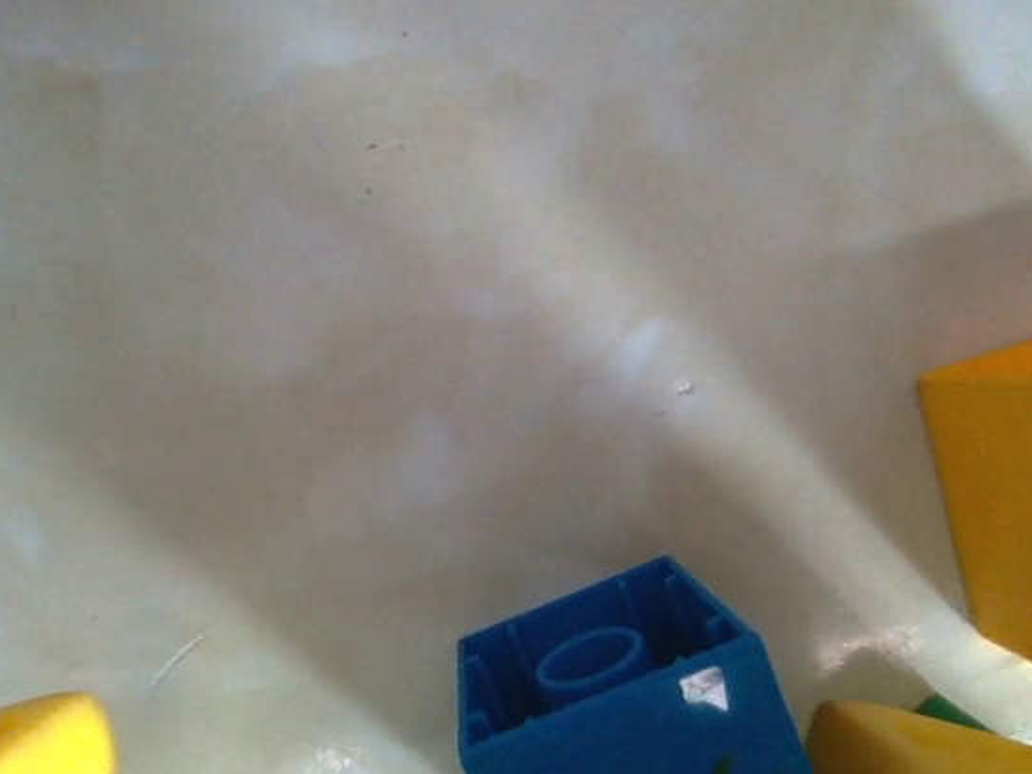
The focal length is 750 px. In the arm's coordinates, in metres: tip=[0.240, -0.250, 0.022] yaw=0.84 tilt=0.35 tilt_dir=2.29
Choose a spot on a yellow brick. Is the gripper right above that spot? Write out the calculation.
Yellow brick: pixel (1006, 497)
Where the gripper would land: (457, 735)
Gap right in the image ≈ 0.066 m
Gap up in the image ≈ 0.031 m
Image right, in the arm's axes = (cos(yaw), sin(yaw)) = (cos(0.84), sin(0.84)) = (0.667, 0.745)
Image up, in the arm's axes = (-sin(yaw), cos(yaw)) = (-0.745, 0.667)
Move = gap right × image right + gap up × image up = 0.066 × (0.667, 0.745) + 0.031 × (-0.745, 0.667) = (0.021, 0.070) m
New position = tip + move = (0.240, -0.250) + (0.021, 0.070) = (0.261, -0.180) m
Length of the move = √(0.021² + 0.070²) = 0.073 m
Lined up (within 0.02 m)? 0.073 ≥ 0.02, so no
